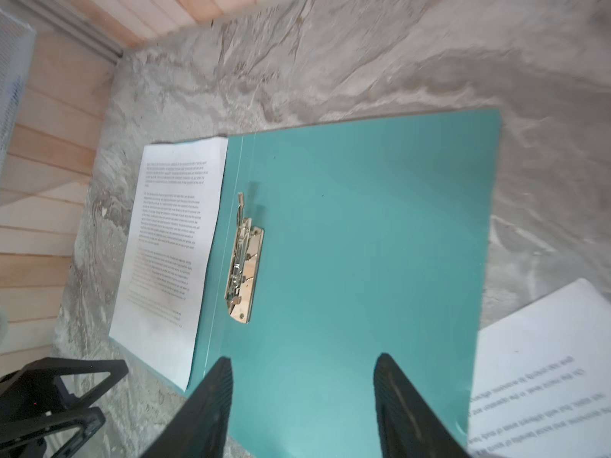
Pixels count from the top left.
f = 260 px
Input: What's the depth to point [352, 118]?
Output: Roughly 24.7 centimetres
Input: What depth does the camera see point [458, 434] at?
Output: Roughly 17.8 centimetres
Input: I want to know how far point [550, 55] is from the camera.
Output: Roughly 18.0 centimetres
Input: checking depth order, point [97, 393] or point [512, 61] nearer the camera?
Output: Point [512, 61]
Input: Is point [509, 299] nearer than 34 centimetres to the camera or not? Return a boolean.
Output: True
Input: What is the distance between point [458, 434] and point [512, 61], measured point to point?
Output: Roughly 24.9 centimetres
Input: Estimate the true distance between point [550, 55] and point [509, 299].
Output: Roughly 15.9 centimetres
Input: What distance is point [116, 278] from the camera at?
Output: Roughly 42.7 centimetres
